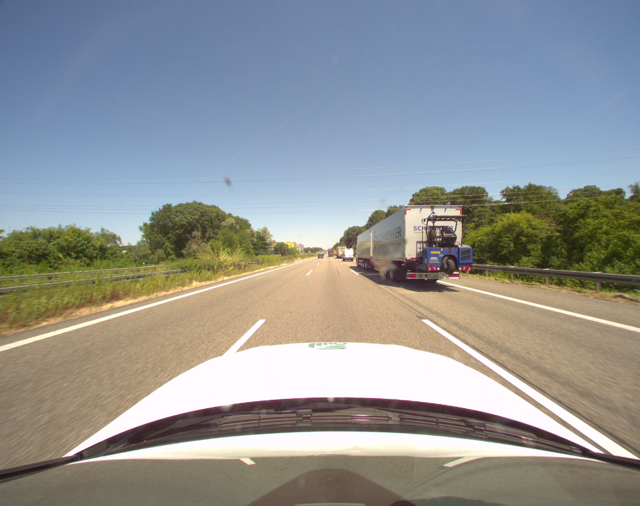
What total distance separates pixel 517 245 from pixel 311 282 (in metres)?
14.6

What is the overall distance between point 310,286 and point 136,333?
288 inches

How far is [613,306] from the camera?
6626 millimetres

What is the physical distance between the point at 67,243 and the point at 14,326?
105 ft

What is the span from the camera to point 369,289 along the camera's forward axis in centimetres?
1019

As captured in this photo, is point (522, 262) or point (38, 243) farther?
point (38, 243)

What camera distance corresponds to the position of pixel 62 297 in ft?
20.7

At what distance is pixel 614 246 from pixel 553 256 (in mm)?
2453

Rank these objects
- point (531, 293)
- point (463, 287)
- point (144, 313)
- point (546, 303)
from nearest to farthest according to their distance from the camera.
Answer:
point (144, 313), point (546, 303), point (531, 293), point (463, 287)

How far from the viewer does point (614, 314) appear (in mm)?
5810

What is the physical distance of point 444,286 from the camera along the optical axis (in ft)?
35.4

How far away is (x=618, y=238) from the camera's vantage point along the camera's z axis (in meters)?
10.5

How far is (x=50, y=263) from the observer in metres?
26.4

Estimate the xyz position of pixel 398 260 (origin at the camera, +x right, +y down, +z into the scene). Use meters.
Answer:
(3.57, 0.41, 11.57)

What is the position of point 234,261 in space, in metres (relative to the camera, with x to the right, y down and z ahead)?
(-7.43, 0.79, 19.77)

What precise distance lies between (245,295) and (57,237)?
3340cm

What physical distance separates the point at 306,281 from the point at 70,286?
9.08 meters

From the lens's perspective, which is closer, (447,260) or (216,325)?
(216,325)

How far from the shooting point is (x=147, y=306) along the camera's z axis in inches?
287

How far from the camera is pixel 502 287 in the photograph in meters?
10.4

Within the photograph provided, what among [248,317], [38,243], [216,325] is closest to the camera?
[216,325]

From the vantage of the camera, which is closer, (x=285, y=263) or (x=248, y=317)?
(x=248, y=317)

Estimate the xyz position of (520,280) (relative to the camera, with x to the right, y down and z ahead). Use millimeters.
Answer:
(10081, 1483, 12338)
